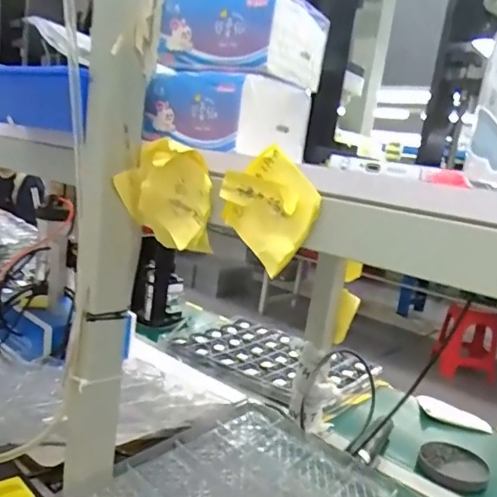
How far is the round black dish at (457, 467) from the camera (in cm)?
85.3
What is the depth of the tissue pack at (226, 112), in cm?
50.0
